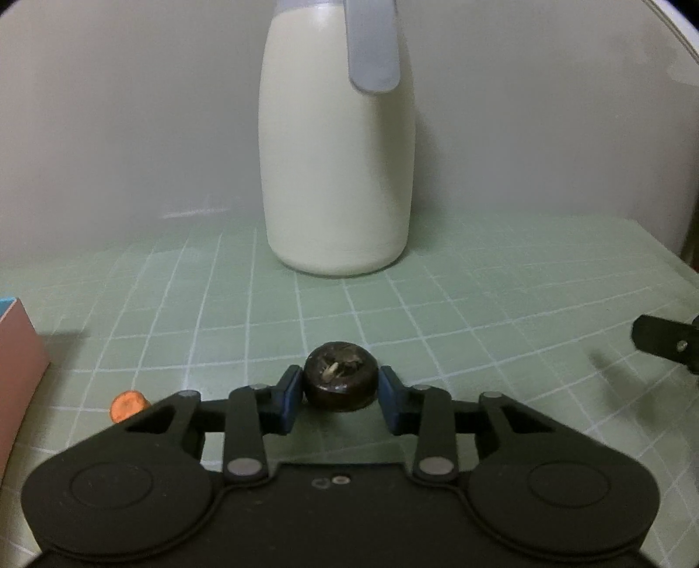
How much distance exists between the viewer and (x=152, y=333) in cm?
20.1

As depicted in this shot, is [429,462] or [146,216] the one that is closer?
[429,462]

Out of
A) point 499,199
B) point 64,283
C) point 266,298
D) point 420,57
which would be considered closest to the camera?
point 266,298

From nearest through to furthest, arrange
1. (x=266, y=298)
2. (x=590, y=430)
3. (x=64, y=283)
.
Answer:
(x=590, y=430) → (x=266, y=298) → (x=64, y=283)

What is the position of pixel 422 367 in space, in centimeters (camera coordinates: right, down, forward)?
(4.5, 4.0, 18.0)

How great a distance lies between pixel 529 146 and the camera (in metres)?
0.369

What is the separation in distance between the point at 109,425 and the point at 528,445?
0.630 feet

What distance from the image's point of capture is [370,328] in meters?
0.209

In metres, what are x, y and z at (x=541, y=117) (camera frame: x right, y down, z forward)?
(0.280, -0.253, 0.347)

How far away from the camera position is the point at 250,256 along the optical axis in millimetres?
289

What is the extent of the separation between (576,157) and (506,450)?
53.0 centimetres

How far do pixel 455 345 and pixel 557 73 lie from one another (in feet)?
1.445

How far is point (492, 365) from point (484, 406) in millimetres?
101

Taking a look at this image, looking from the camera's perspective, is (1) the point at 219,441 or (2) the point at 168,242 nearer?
(1) the point at 219,441

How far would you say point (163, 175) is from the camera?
323 millimetres

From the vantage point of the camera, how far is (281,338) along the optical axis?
0.200m

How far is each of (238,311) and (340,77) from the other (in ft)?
0.566

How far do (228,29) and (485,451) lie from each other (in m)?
0.407

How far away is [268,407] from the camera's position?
102 millimetres

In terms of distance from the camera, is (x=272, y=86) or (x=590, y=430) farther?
(x=272, y=86)

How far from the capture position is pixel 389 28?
0.128 m

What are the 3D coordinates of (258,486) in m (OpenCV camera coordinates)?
(-0.017, 0.037, 0.055)

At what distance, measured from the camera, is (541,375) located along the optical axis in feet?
0.548
